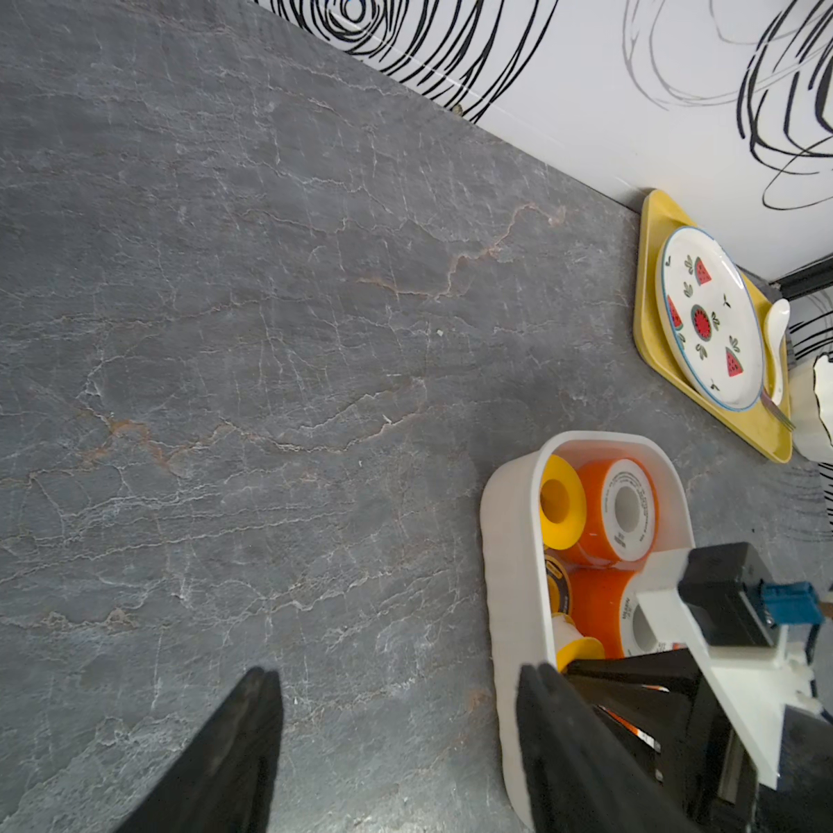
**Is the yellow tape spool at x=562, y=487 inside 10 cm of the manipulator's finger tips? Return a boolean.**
false

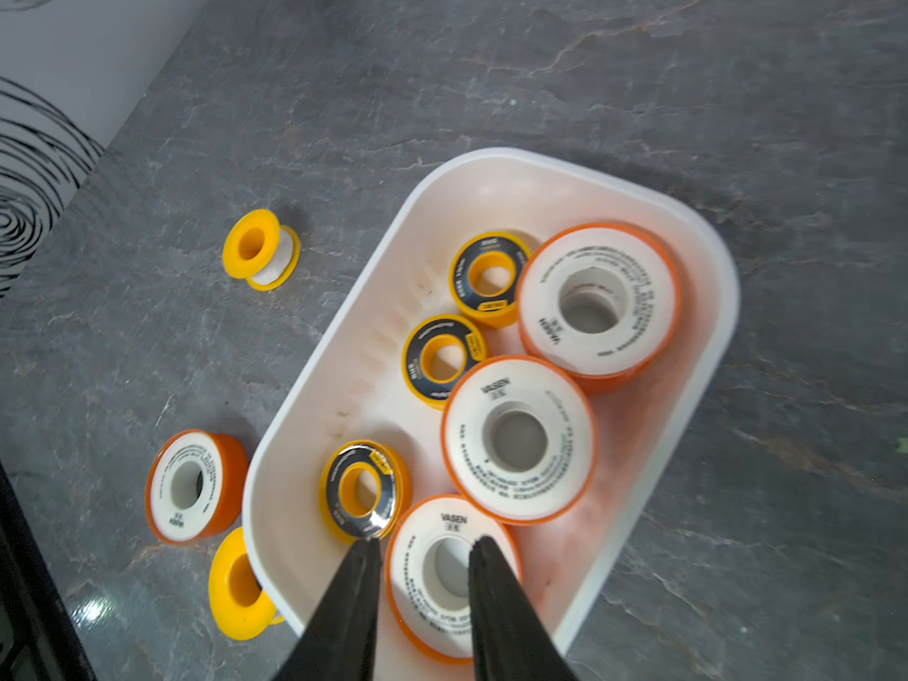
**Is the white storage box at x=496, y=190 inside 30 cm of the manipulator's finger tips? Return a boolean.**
true

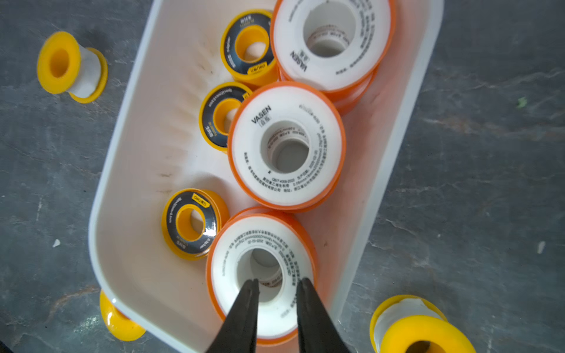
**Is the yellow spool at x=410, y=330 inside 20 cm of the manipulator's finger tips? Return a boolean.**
true

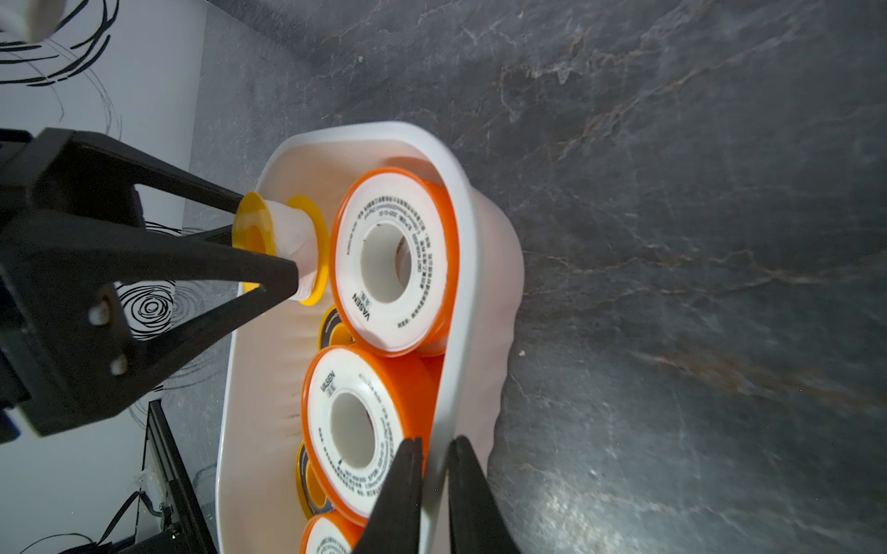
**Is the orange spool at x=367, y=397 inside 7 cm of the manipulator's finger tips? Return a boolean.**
true

